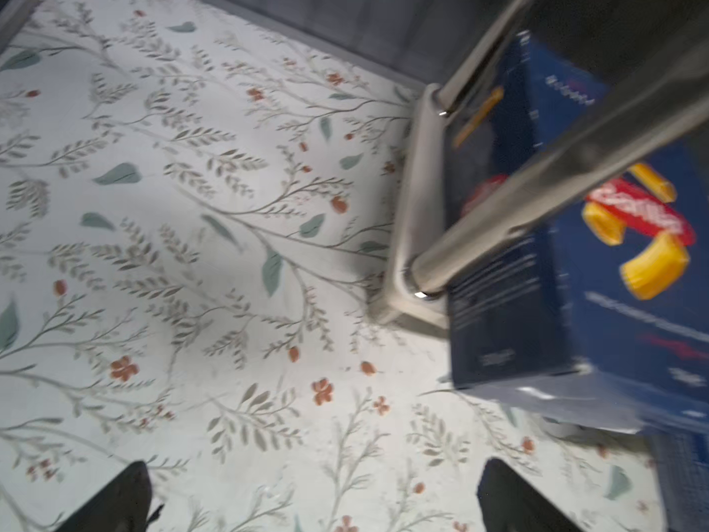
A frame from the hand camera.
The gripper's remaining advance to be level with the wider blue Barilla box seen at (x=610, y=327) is 2 in.
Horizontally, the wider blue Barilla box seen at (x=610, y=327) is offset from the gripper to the right.
